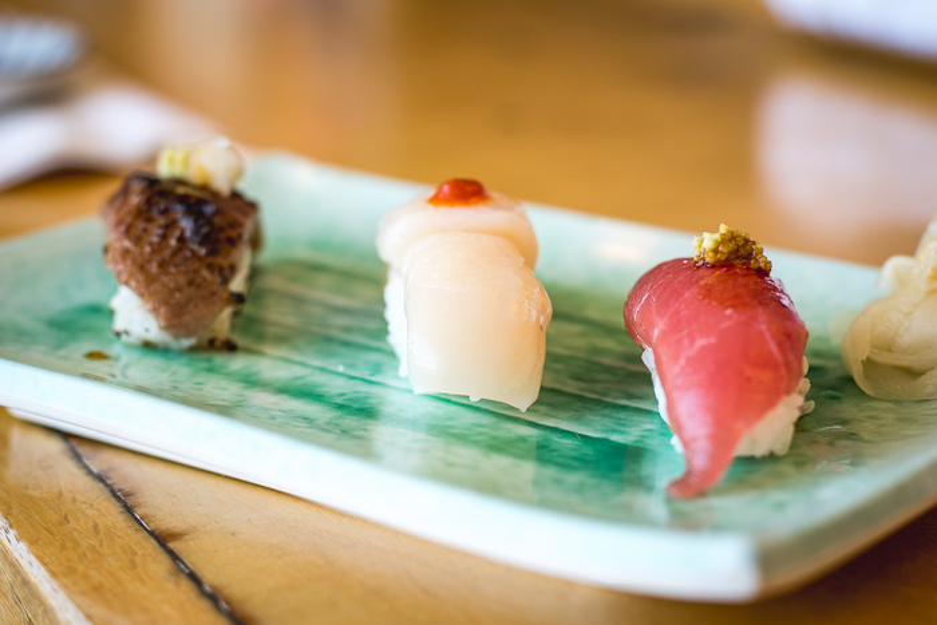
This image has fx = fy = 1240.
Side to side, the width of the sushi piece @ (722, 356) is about 31 mm.
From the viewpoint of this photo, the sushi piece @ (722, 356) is 234 mm away.
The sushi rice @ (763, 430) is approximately 26 mm in width.
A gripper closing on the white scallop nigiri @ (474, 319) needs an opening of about 30 mm.
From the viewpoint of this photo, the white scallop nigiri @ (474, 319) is 251 mm away.
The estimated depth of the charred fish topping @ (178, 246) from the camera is 292 mm.
